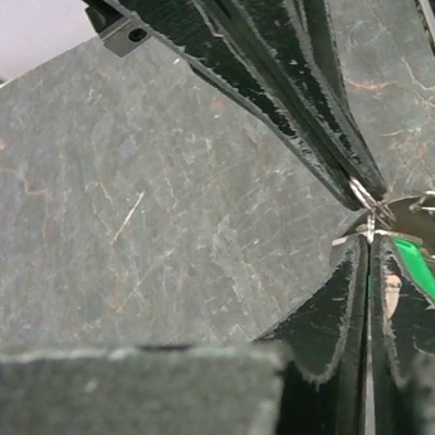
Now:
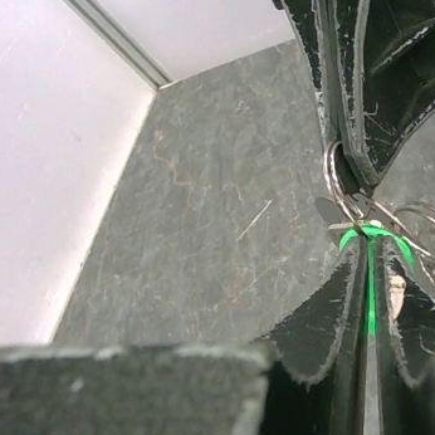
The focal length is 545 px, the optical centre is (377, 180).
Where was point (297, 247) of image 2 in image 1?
[181, 237]
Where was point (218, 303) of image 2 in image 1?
[100, 317]
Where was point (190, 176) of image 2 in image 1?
[44, 183]
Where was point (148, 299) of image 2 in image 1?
[16, 331]
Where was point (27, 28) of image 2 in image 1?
out of view
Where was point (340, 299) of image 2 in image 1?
on the gripper
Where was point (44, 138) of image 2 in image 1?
out of view
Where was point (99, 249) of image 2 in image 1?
out of view
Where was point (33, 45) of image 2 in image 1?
out of view
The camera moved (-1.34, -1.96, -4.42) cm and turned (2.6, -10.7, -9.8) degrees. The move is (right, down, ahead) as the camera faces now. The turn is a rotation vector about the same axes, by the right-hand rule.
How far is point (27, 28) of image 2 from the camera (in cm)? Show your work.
Same point in image 1: out of view, so can't triangulate
Depth ≈ 84.6 cm
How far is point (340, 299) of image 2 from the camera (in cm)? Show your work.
Same point in image 1: it moves with the camera, so can't triangulate
Depth ≈ 10.0 cm
